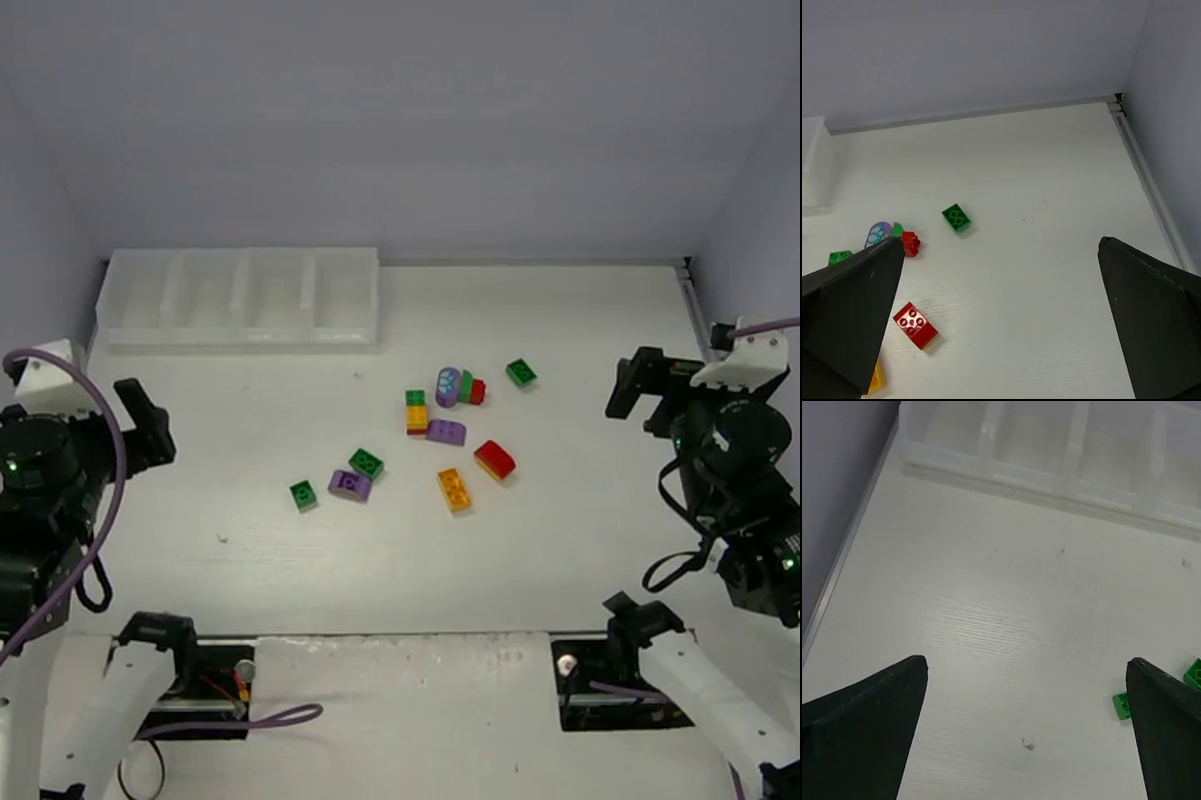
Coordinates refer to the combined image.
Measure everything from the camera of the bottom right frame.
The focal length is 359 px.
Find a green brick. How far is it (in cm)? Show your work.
Location: (1120, 705)
Edge pixels: (1119, 694), (1123, 719)
Apparent span = √((1123 − 1119)² + (719 − 694)²) = 25 px
True span ≈ 3.2 cm
Distance = focal length × true span ÷ apparent span = 359 × 3.2 ÷ 25 = 46.0 cm
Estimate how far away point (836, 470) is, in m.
0.488
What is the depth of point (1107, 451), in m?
0.594
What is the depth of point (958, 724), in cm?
42.8
